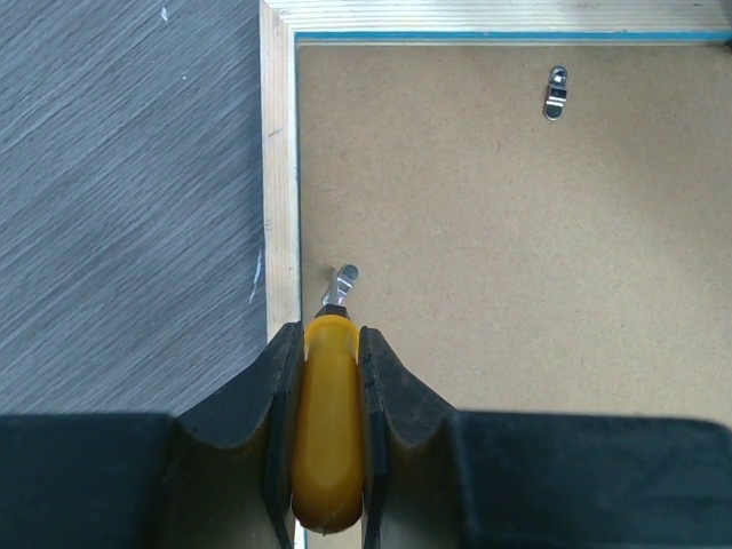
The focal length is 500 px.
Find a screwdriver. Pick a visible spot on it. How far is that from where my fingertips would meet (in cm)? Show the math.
Where the fingertips would meet: pixel (328, 337), depth ≈ 14.9 cm
Screwdriver: pixel (342, 460), depth ≈ 4.4 cm
Forward = object depth − fingertip depth = 4.4 − 14.9 = -10.5 cm
Right of the fingertips ≈ 0.3 cm
Down from the fingertips ≈ -0.2 cm
Distance = √(forward² + right² + down²) = √((-10.5)² + 0.3² + (-0.2)²) = 10.5 cm
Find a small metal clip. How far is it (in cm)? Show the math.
Pixel: (557, 74)
Opposite edges: (552, 120), (561, 66)
Size in the image = √((561 − 552)² + (120 − 66)²) = 55 px
Actual size ≈ 2.3 cm
Depth = focal length × actual size ÷ size in the image = 500 × 2.3 ÷ 55 = 20.9 cm
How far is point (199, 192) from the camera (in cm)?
22.7
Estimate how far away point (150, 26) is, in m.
0.218
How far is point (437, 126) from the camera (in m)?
0.219
